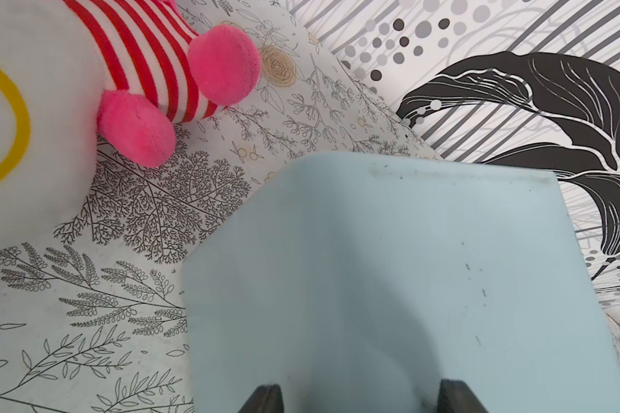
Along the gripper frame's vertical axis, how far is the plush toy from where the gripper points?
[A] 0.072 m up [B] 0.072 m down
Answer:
A
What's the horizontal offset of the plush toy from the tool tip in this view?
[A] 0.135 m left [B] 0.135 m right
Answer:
A
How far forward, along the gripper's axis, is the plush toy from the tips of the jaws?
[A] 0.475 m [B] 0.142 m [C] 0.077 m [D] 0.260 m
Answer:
C
